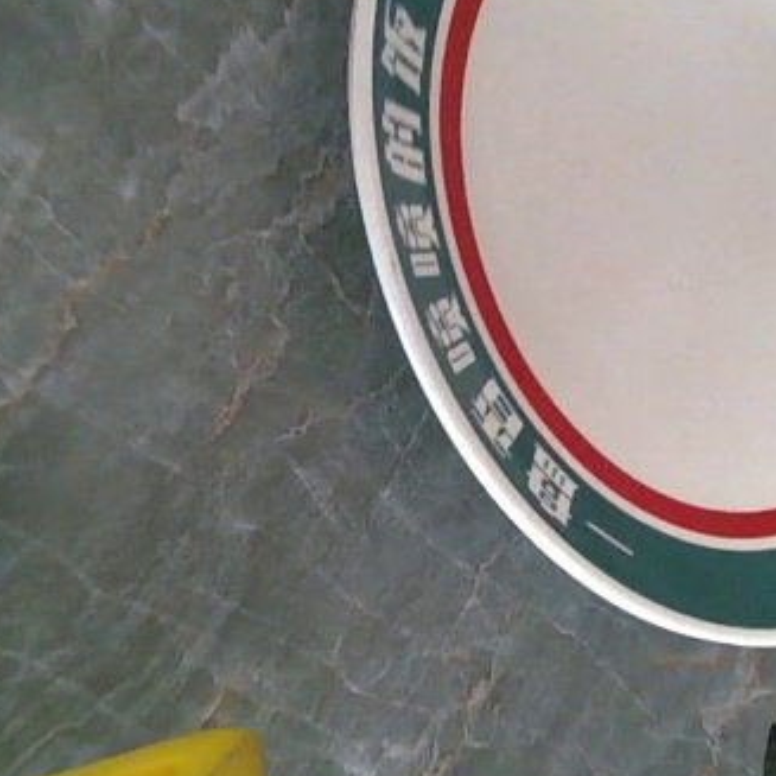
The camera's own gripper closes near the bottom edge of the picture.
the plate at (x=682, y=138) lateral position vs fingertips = right by 3.3 cm
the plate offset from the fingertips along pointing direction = 12.9 cm
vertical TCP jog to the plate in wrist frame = up by 4.2 cm
